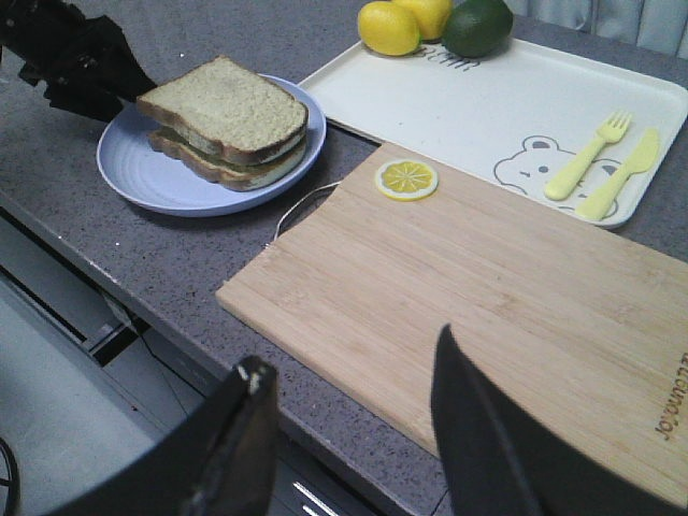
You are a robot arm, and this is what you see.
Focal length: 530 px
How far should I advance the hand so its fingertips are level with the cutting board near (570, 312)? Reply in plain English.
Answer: Looks like 0.25 m.
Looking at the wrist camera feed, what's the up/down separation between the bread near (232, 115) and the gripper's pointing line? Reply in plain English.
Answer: 0.01 m up in the tool frame.
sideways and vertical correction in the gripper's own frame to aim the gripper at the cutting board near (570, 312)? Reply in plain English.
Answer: Move the gripper 0.16 m right and 0.11 m down.
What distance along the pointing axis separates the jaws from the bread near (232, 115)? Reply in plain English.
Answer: Roughly 0.41 m.
